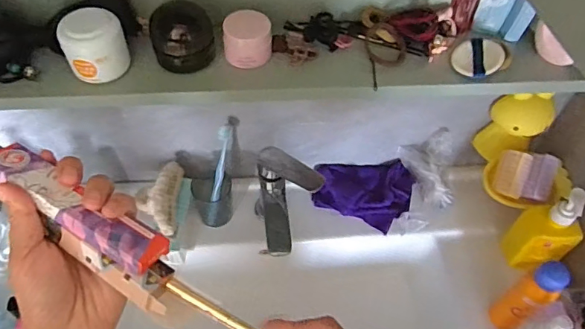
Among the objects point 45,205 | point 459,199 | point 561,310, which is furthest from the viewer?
point 459,199

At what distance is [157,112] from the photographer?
683 millimetres

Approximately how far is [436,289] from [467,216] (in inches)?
6.15

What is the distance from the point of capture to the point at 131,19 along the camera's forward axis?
1.682 ft

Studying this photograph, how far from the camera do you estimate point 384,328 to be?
803 mm

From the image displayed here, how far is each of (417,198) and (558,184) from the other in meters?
0.210

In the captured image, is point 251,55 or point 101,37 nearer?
point 101,37

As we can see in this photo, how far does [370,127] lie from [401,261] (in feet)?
0.768

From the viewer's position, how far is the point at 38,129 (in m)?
0.705

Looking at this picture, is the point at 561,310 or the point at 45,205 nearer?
the point at 45,205

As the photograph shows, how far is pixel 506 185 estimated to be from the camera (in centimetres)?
70.7

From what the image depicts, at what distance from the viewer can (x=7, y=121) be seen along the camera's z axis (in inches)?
26.95

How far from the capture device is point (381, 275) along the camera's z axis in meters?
0.821

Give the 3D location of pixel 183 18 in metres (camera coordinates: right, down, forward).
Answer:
(-0.107, -0.143, 0.464)

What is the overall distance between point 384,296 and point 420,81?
438 mm

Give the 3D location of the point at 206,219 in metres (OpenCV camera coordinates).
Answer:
(-0.139, 0.090, 0.765)

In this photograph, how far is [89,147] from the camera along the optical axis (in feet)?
2.378

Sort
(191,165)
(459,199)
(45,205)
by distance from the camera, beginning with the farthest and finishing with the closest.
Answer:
(459,199), (191,165), (45,205)

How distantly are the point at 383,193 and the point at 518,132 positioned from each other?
0.222 metres

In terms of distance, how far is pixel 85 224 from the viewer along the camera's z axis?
0.987ft

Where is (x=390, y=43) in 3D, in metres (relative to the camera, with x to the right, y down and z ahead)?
(0.108, -0.134, 0.523)

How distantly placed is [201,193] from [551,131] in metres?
0.576

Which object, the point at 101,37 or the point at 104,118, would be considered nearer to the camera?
the point at 101,37
